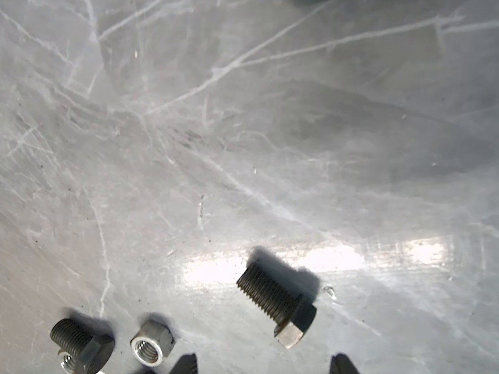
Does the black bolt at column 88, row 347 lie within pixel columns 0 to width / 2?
yes
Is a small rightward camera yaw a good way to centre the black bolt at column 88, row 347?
no
